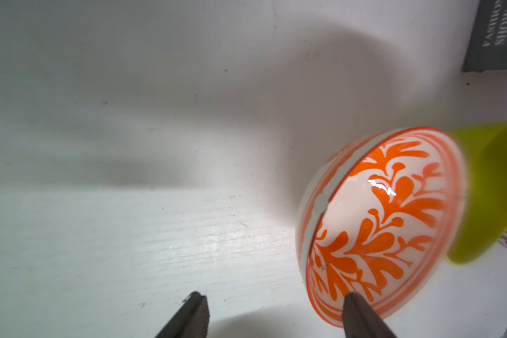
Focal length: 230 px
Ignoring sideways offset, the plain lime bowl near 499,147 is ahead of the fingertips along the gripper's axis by 109 millimetres.
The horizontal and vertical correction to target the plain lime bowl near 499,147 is 179 millimetres to the right and 25 millimetres up.
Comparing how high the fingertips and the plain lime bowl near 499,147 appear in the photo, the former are lower.
